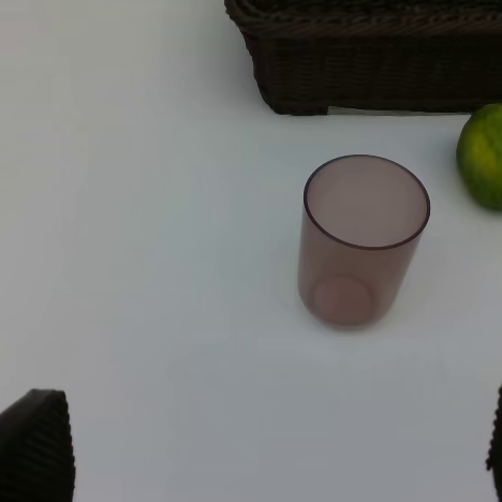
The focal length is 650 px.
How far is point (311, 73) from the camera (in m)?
0.48
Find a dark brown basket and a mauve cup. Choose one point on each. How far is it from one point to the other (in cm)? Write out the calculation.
Dark brown basket: at (373, 48), depth ≈ 46.2 cm
Mauve cup: at (367, 206), depth ≈ 36.8 cm
Offset across the image ≈ 11.9 cm
Depth offset = 46.2 − 36.8 = 9.4 cm
Distance = √(offset across the image² + depth offset²) = √(11.9² + 9.4²) = 15.2 cm
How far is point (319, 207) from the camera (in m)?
0.36
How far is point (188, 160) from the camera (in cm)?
49.8
